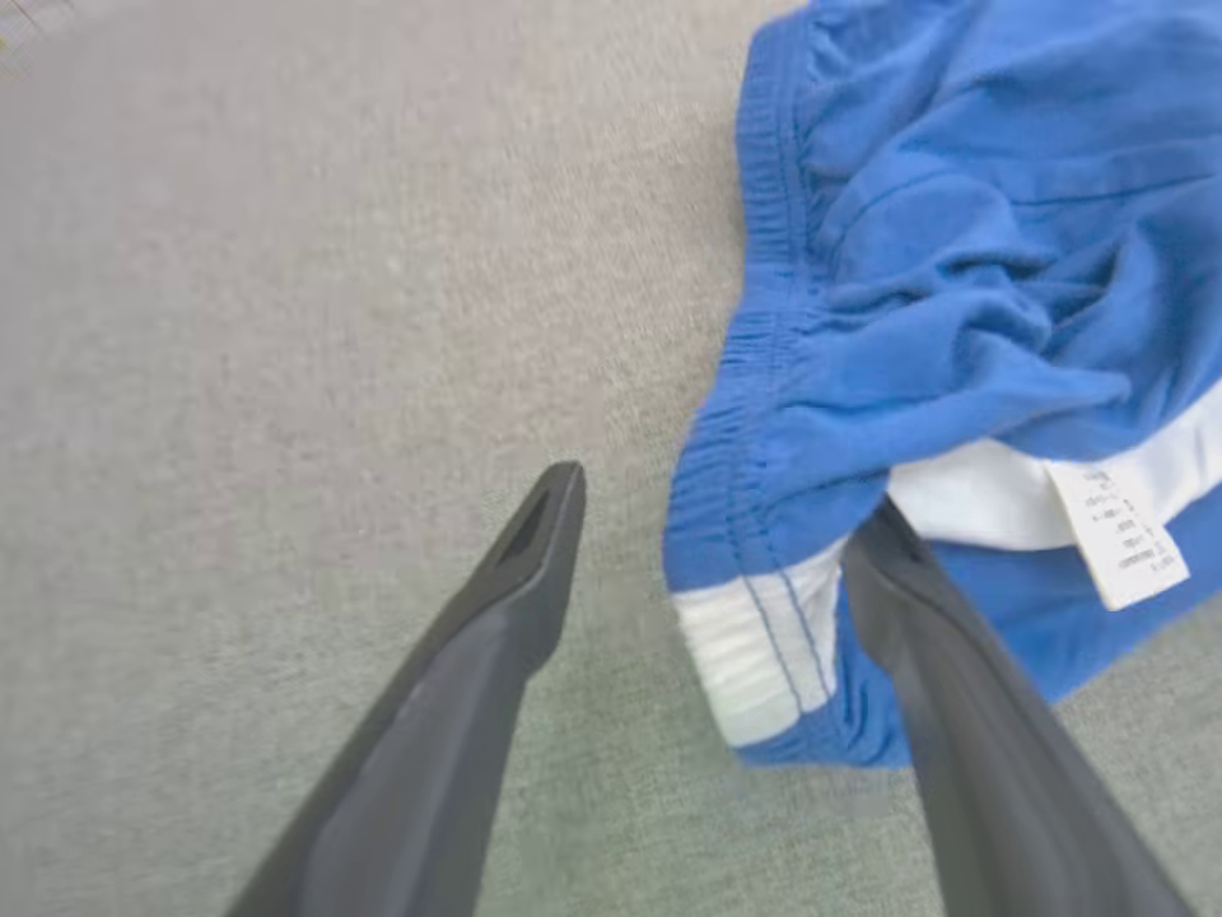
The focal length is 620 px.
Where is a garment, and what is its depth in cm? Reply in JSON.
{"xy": [1123, 212], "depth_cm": 13.1}
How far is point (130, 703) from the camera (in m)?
0.132
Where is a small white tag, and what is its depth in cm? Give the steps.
Position in the image: (1123, 539)
Edges: (1092, 467), (1149, 596)
Span in pixels = √((1149 − 1092)² + (596 − 467)²) = 141 px
Actual span ≈ 2.3 cm
Distance = focal length × actual span / span in pixels = 620 × 2.3 / 141 = 10.1 cm
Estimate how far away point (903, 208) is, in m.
0.139
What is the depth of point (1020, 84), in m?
0.141
